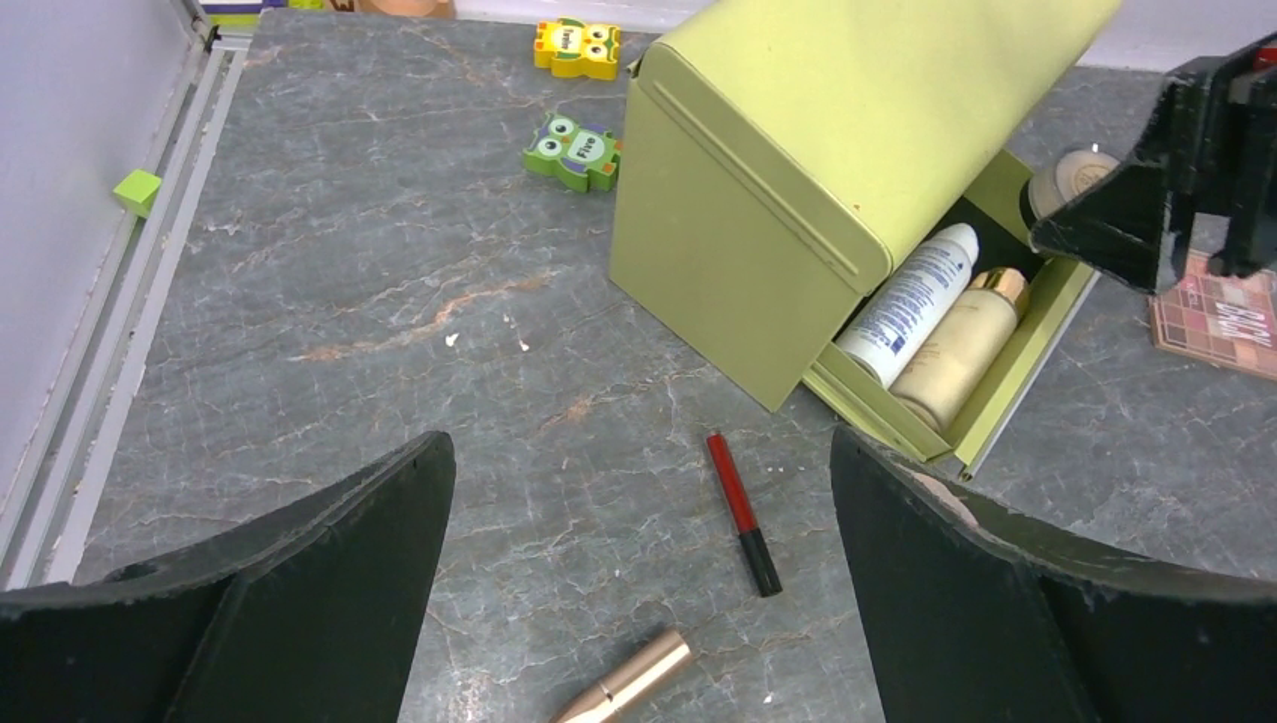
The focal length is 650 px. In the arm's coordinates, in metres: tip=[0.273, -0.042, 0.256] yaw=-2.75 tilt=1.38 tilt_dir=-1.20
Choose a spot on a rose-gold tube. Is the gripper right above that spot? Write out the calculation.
Rose-gold tube: at (625, 678)
Spot straight below the gripper: (601, 605)
Offset right in the picture ≈ 0.014 m
Offset up in the picture ≈ -0.038 m
Picture right, in the arm's axes = (cos(yaw), sin(yaw)) = (cos(-2.75), sin(-2.75)) = (-0.924, -0.382)
Picture up, in the arm's axes = (-sin(yaw), cos(yaw)) = (0.382, -0.924)
Move = offset right × picture right + offset up × picture up = 0.014 × (-0.924, -0.382) + (-0.038) × (0.382, -0.924) = (-0.027, 0.030) m
Goal = tip + move = (0.273, -0.042) + (-0.027, 0.030) = (0.246, -0.012) m
Length of the move = √((-0.027)² + 0.030²) = 0.040 m
Lined up (within 0.02 m)? 0.040 ≥ 0.02, so no
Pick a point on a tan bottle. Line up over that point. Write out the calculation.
Tan bottle: at (964, 344)
Spot straight below the gripper: (601, 605)
Offset right in the picture ≈ 0.223 m
Offset up in the picture ≈ 0.149 m
Picture right, in the arm's axes = (cos(yaw), sin(yaw)) = (cos(-2.75), sin(-2.75)) = (-0.924, -0.382)
Picture up, in the arm's axes = (-sin(yaw), cos(yaw)) = (0.382, -0.924)
Move = offset right × picture right + offset up × picture up = 0.223 × (-0.924, -0.382) + 0.149 × (0.382, -0.924) = (-0.149, -0.223) m
Goal = tip + move = (0.273, -0.042) + (-0.149, -0.223) = (0.124, -0.265) m
Length of the move = √((-0.149)² + (-0.223)²) = 0.268 m
Lined up already (within 0.02 m)? 0.268 ≥ 0.02, so no
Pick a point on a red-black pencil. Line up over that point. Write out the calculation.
Red-black pencil: at (741, 512)
Spot straight below the gripper: (601, 605)
Offset right in the picture ≈ 0.082 m
Offset up in the picture ≈ 0.052 m
Picture right, in the arm's axes = (cos(yaw), sin(yaw)) = (cos(-2.75), sin(-2.75)) = (-0.924, -0.382)
Picture up, in the arm's axes = (-sin(yaw), cos(yaw)) = (0.382, -0.924)
Move = offset right × picture right + offset up × picture up = 0.082 × (-0.924, -0.382) + 0.052 × (0.382, -0.924) = (-0.056, -0.079) m
Goal = tip + move = (0.273, -0.042) + (-0.056, -0.079) = (0.217, -0.121) m
Length of the move = √((-0.056)² + (-0.079)²) = 0.097 m
Lined up already (within 0.02 m)? 0.097 ≥ 0.02, so no
